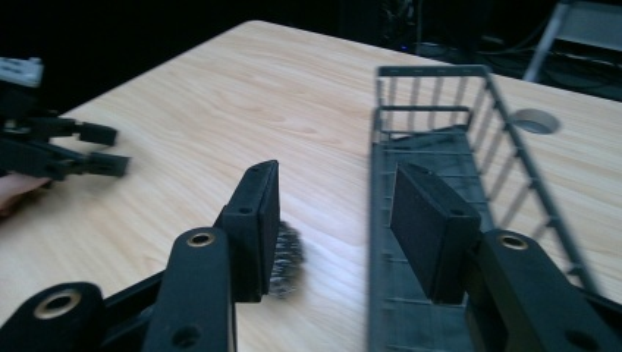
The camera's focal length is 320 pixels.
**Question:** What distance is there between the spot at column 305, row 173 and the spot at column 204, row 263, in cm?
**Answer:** 27.7 centimeters

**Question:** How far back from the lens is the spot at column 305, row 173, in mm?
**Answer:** 336 millimeters

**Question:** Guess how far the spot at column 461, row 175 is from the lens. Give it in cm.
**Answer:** 27.6 centimeters

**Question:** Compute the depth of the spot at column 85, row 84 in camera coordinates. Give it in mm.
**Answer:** 831 millimeters

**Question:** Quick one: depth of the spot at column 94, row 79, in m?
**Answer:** 0.843 meters

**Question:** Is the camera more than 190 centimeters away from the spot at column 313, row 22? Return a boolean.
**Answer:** False

